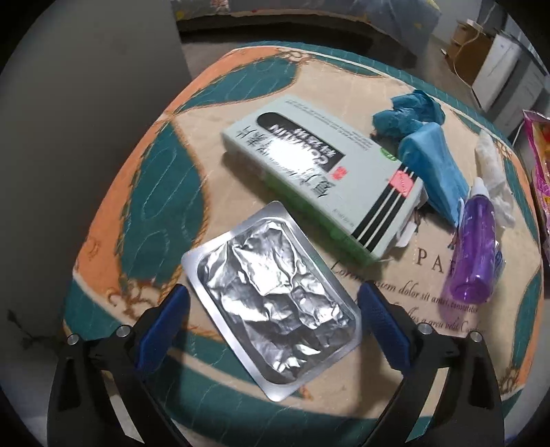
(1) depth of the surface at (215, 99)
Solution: about 17.1 cm
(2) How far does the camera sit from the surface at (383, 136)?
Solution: about 15.3 cm
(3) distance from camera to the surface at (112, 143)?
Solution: about 24.7 cm
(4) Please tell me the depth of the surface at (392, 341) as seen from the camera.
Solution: about 6.9 cm
